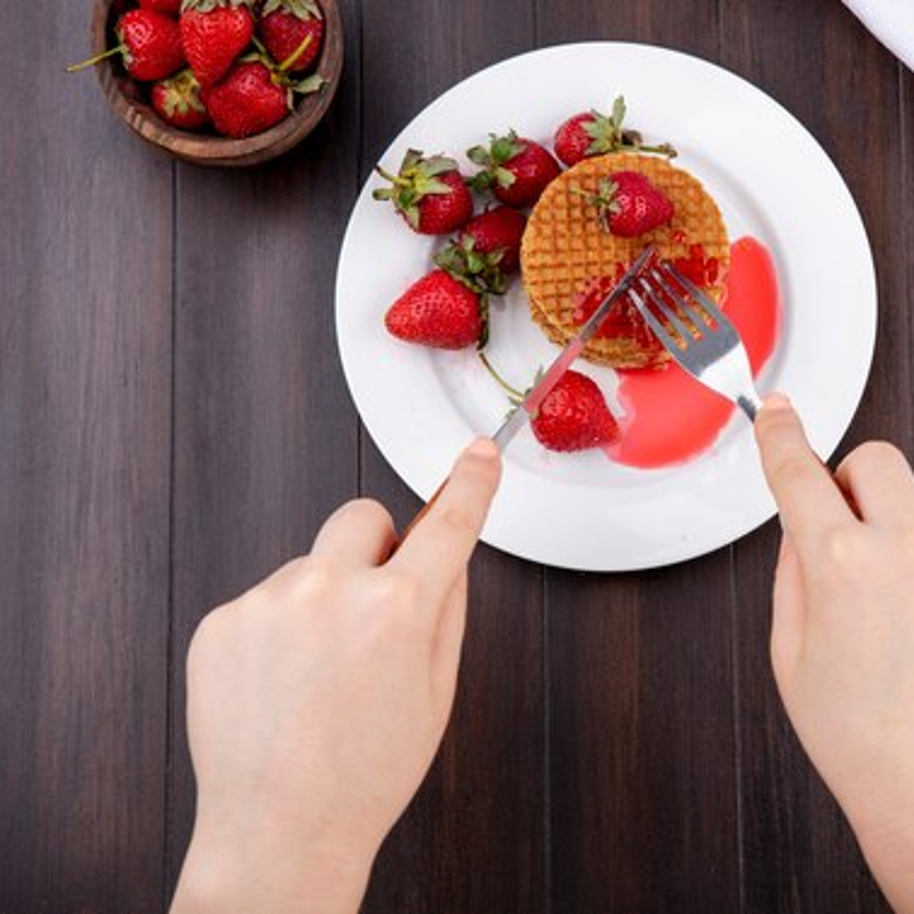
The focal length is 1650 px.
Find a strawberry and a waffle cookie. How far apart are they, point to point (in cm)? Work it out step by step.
Strawberry: pixel (600, 136), depth ≈ 78.3 cm
Waffle cookie: pixel (603, 257), depth ≈ 77.1 cm
Difference in the image plane ≈ 5.9 cm
Depth difference = 78.3 - 77.1 = 1.2 cm
Straight-line distance = √(difference in the image plane² + depth difference²) = √(5.9² + 1.2²) = 6.0 cm
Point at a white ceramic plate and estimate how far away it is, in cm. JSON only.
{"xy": [748, 199], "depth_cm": 81.0}
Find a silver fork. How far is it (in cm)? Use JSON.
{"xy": [695, 334], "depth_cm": 74.9}
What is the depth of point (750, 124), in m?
0.806
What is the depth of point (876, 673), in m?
0.617
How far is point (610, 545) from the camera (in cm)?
78.4
